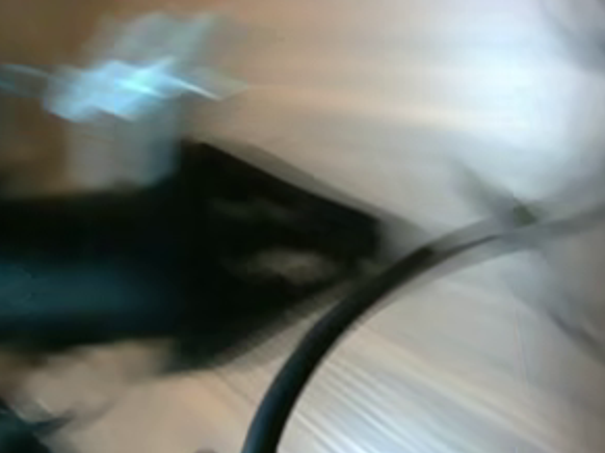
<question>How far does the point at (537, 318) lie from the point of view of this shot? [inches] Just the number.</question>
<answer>14.1</answer>
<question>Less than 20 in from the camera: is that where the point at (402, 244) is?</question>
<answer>Yes.</answer>
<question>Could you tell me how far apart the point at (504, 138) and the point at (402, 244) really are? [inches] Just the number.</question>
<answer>3.5</answer>
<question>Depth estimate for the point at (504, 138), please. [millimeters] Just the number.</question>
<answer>378</answer>
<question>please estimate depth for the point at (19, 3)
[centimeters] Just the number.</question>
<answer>75.9</answer>
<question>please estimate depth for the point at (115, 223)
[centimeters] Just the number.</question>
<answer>19.7</answer>
